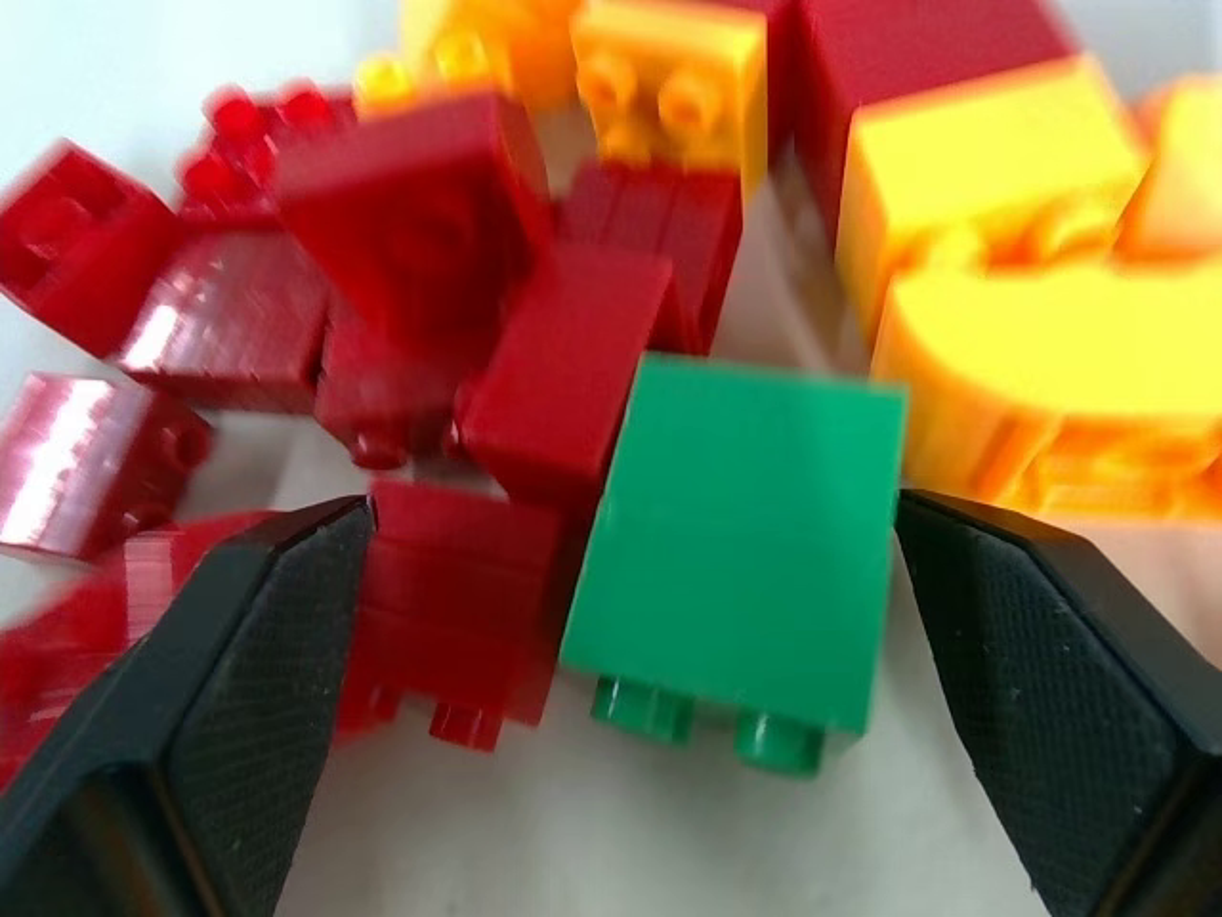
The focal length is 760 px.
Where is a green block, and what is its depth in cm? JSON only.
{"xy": [736, 553], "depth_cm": 8.1}
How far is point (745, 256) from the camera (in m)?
0.12
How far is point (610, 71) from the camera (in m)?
0.11
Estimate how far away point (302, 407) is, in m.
0.12
